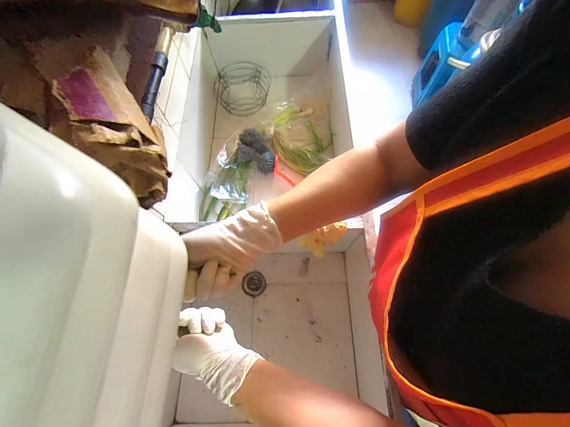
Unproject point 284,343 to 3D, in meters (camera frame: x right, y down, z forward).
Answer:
(0.000, 0.315, 0.605)

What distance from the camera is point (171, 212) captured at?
2.440 ft

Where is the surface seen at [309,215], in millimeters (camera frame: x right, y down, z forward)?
(28, 3, 292)

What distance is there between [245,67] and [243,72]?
1.9 centimetres

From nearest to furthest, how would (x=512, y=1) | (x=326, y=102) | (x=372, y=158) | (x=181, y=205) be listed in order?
(x=372, y=158), (x=181, y=205), (x=326, y=102), (x=512, y=1)

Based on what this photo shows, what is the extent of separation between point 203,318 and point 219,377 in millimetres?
71

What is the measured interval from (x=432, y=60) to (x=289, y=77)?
111.5 cm

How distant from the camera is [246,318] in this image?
634mm

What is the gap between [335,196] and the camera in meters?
0.29

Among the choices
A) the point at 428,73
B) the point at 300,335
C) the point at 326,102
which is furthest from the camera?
the point at 428,73

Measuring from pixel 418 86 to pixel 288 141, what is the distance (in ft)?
4.12

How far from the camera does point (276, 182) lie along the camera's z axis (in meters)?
0.77

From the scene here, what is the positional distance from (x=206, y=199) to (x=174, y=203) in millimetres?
94

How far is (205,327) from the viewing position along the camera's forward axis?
31.3 cm

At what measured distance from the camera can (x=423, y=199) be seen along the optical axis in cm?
20.7

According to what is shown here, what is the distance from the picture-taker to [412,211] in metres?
0.22

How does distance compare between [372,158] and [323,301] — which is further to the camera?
[323,301]

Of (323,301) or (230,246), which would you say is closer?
(230,246)

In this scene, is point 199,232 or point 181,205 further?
point 181,205

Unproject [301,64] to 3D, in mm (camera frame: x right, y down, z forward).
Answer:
(59, -543, 912)

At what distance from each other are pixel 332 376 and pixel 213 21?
0.79 m

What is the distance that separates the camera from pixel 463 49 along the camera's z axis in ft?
4.21

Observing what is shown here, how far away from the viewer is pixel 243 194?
73.7cm
